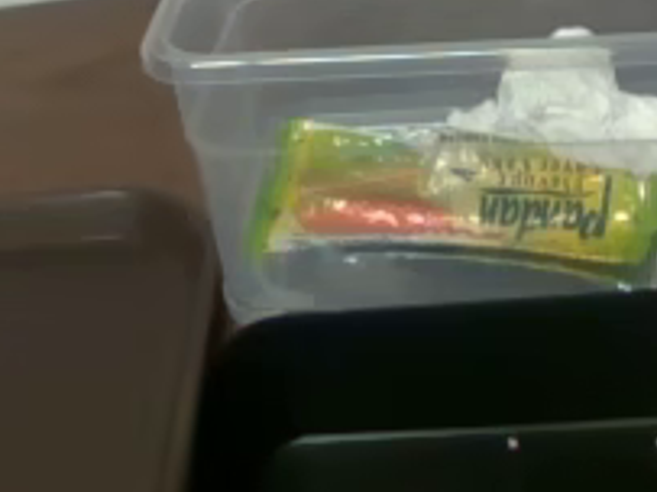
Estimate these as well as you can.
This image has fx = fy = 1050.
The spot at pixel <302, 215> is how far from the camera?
Maybe 35.4 centimeters.
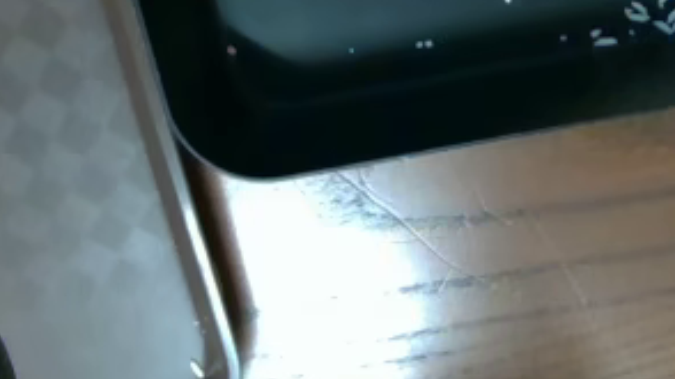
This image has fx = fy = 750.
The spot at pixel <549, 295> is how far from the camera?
Maybe 25.9 centimeters.
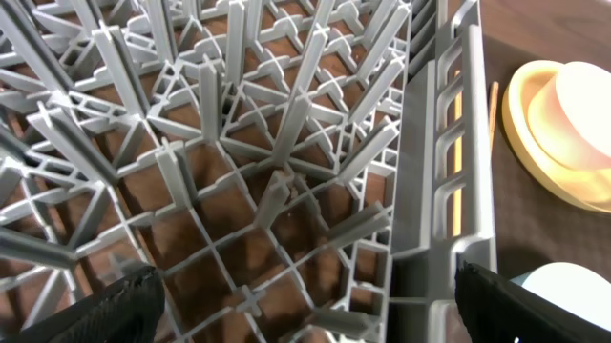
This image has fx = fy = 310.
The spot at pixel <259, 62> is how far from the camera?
Maybe 27.2 centimeters.
